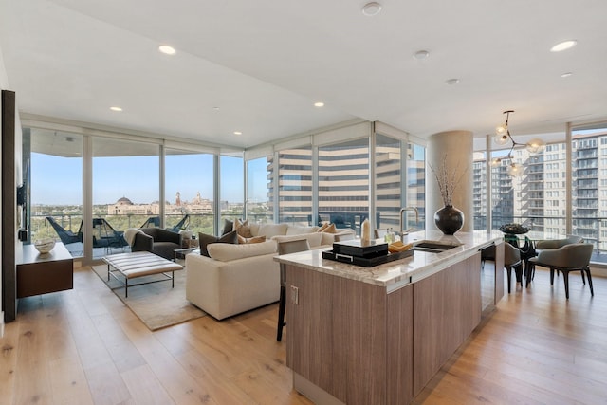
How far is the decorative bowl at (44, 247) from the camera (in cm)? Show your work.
Edges: (34, 244), (55, 244)
Physical size: about 27.4 cm
Apparent size = 55 - 34 = 21 px
Focal length: about 290 px
Depth = focal length * physical size / apparent size = 290 * 27.4 / 21 = 378.4 cm
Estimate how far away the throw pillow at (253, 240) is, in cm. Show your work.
Edges: (237, 239), (265, 240)
Physical size: about 36.8 cm
Apparent size = sqrt((265 - 237)^2 + (240 - 239)^2) = 28 px
Depth = focal length * physical size / apparent size = 290 * 36.8 / 28 = 381.1 cm
